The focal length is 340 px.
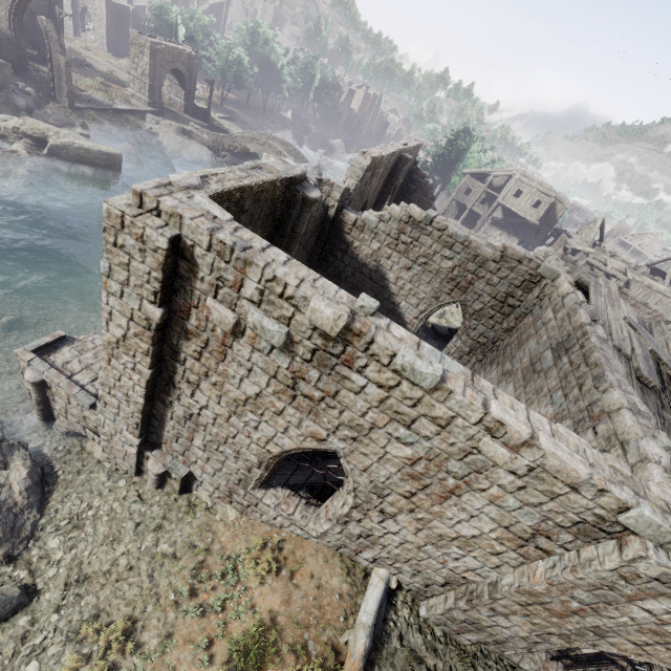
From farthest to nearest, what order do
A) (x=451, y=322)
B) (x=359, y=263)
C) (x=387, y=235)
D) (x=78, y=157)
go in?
(x=78, y=157), (x=451, y=322), (x=359, y=263), (x=387, y=235)

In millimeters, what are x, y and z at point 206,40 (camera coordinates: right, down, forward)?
(-18947, -43187, 49094)

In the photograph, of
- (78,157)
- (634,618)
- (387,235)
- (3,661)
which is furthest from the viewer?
(78,157)

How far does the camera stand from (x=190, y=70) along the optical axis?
132 ft

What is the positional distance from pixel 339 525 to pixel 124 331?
6396mm

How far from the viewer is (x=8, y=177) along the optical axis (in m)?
21.4

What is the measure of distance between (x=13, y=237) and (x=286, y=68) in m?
58.4

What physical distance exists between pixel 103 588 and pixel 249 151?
1641 inches

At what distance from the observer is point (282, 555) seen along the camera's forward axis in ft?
27.7

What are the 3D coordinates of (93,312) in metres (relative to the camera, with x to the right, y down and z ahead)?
(-12.00, -1.12, 16.66)

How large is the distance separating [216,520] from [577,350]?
10.9 m

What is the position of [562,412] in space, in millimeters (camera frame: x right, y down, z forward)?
(5613, 1906, 8297)

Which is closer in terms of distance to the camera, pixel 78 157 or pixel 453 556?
pixel 453 556

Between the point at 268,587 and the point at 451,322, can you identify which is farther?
the point at 451,322

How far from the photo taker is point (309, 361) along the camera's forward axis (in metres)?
5.74

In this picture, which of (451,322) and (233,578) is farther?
(451,322)

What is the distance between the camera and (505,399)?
5309 mm

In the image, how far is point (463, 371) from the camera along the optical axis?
5.39 metres

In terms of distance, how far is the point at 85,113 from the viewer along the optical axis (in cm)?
3097

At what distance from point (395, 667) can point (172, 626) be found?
4.85 meters

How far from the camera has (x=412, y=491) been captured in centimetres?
641

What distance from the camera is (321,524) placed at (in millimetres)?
8180

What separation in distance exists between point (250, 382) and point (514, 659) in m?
9.43
